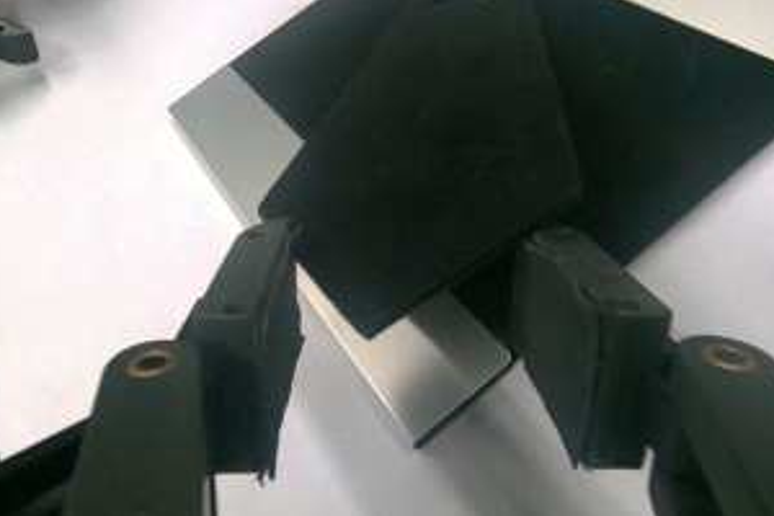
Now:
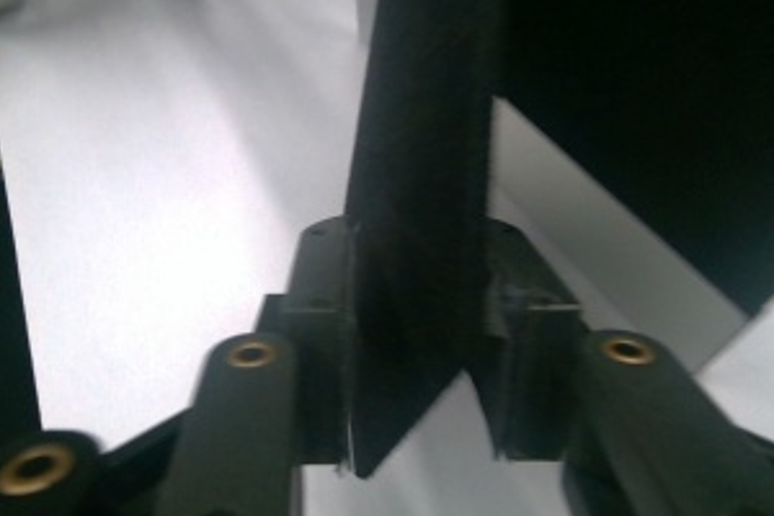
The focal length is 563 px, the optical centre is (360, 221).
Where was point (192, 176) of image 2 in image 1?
[115, 211]
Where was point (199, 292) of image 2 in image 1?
[129, 313]
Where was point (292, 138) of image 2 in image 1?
[201, 155]
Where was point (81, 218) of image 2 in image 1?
[23, 271]
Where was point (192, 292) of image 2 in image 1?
[122, 314]
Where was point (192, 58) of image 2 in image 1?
[109, 106]
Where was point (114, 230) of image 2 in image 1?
[52, 276]
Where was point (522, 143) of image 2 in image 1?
hidden
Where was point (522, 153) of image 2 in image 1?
hidden
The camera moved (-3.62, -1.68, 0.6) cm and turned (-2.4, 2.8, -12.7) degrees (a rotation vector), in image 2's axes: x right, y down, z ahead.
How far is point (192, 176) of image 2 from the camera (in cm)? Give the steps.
In image 1: (115, 211)
Lens distortion: small
With the camera's turn undone = (115, 211) rotated by (2.4, -2.8, 12.7) degrees = (92, 129)
Parallax in x = 92 - 192 = -100 px
Pixels from centre = 92 - 360 = -268 px
Depth = (focal length · move right - pixels from centre · move ahead) / parallax = (563 · (-3.62) - (-268) · 0.6) / (-100) = (-2038.06 - (-160.8)) / (-100) = -1877.26 / (-100) = 18.8 cm
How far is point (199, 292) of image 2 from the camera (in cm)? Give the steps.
In image 1: (129, 313)
Lens distortion: small
With the camera's turn undone = (129, 313) rotated by (2.4, -2.8, 12.7) degrees = (85, 234)
Parallax in x = 85 - 199 = -114 px
Pixels from centre = 85 - 360 = -275 px
Depth = (focal length · move right - pixels from centre · move ahead) / parallax = (563 · (-3.62) - (-275) · 0.6) / (-114) = (-2038.06 - (-165)) / (-114) = -1873.06 / (-114) = 16.4 cm
